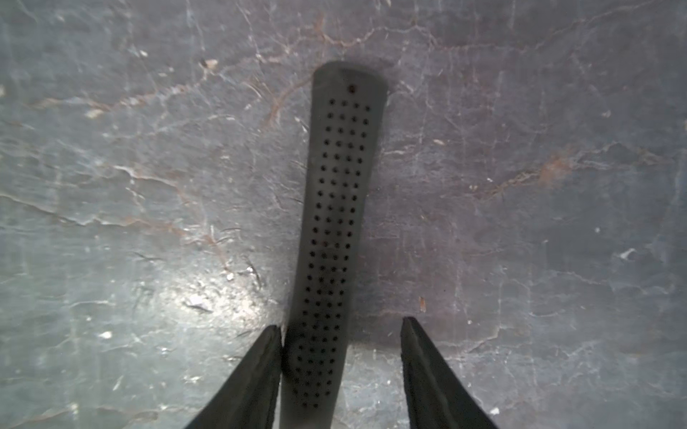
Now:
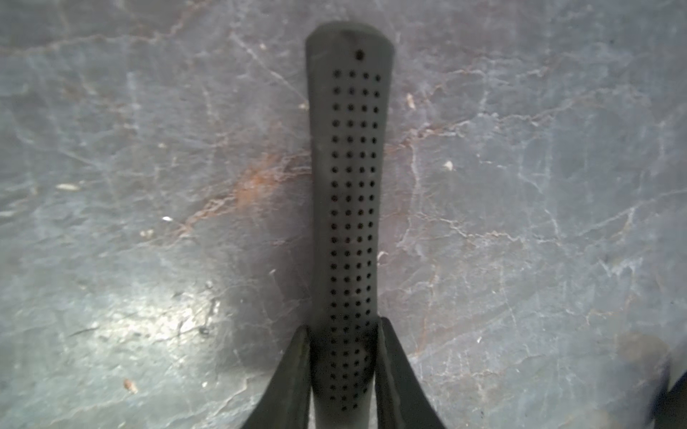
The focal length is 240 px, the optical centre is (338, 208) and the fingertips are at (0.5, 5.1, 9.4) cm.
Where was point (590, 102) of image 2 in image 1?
out of view
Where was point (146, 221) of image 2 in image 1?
[476, 178]
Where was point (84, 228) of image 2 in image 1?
[438, 174]
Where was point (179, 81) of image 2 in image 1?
[529, 82]
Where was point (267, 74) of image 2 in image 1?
[587, 86]
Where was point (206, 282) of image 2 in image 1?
[498, 236]
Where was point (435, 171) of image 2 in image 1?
out of view
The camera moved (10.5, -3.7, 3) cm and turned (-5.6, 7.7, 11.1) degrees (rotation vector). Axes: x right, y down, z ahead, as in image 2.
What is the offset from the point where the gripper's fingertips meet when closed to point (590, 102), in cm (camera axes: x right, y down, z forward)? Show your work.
Same point in image 1: out of view, so can't triangulate
Estimated depth ≈ 11.3 cm
Right of the camera ≈ 12.0 cm
Down from the camera ≈ -4.6 cm
Offset = (right, down, depth) − fingertips = (12.0, -4.6, 11.3) − (0.5, 5.1, 9.4) = (11.5, -9.7, 1.9) cm
Would the fingertips close on that exact spot? no
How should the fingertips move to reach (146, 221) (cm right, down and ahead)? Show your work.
Same point in image 1: (476, 178)
Lens distortion: small
Corrected for the turn = (476, 178) rotated by (5.6, -7.7, -11.1) degrees = (429, 134)
Parallax in x = 429 − 146 = 283 px
Pixels from centre = 429 − 338 = 91 px
Depth = (focal length × move right − pixels from centre × move ahead) ÷ parallax = (240 × 10.5 − 91 × 3) ÷ 283 = (2520 − 273) ÷ 283 = 2247 ÷ 283 = 7.9 cm
Right of the camera = (x − centre x) × depth ÷ focal length = (146 − 338) × 7.9 ÷ 240 = -6.3 cm
Down from the camera = (y − centre y) × depth ÷ focal length = (221 − 208) × 7.9 ÷ 240 = 0.4 cm
Offset = (right, down, depth) − fingertips = (-6.3, 0.4, 7.9) − (0.5, 5.1, 9.4) = (-6.8, -4.7, -1.5) cm
Would the fingertips close on that exact spot? no
